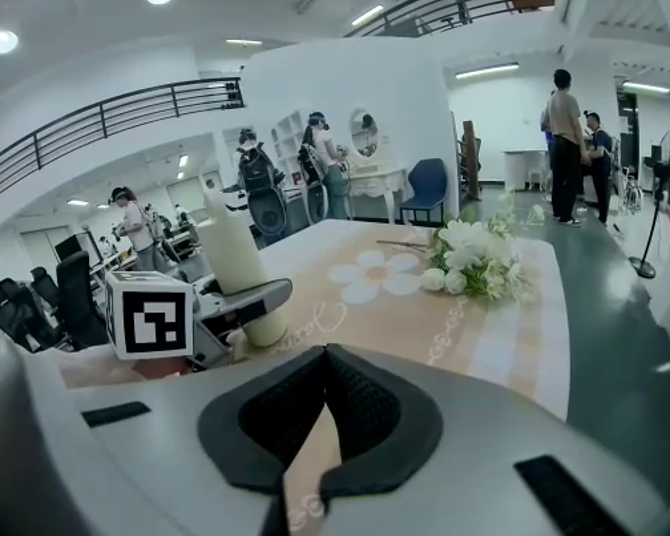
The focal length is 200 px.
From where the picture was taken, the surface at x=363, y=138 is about 2.19m away.
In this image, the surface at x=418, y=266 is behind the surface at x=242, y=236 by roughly 0.15m.
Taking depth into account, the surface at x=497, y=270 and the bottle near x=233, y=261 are 0.33m apart.
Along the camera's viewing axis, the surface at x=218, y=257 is 0.20m out.
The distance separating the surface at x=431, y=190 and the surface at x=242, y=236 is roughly 2.18m.
